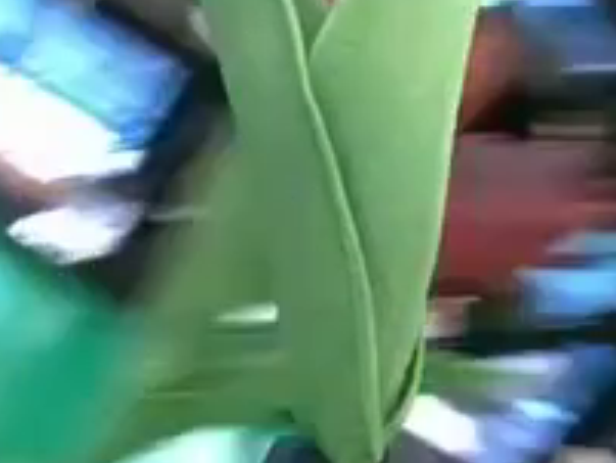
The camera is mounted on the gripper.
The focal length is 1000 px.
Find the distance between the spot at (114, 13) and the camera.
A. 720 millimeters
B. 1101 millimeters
B
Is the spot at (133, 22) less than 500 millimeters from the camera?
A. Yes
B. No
B
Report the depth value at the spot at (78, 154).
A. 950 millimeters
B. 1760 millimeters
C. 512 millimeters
A
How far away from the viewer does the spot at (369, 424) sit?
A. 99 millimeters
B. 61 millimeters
A
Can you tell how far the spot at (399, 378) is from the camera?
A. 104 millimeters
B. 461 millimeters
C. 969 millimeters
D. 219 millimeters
A
